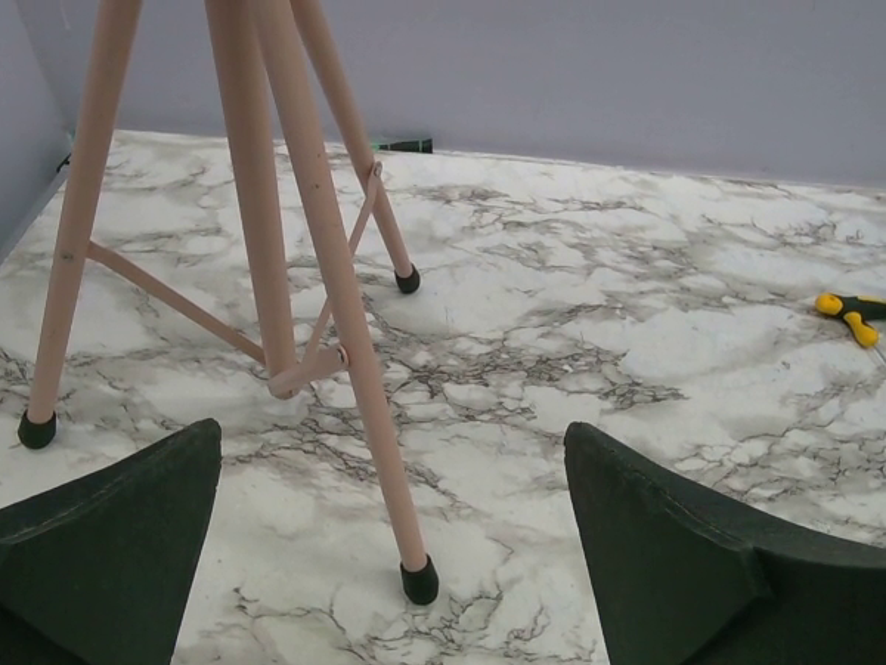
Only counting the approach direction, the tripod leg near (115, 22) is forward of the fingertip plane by 14.5 centimeters.
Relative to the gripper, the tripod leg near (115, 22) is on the left.
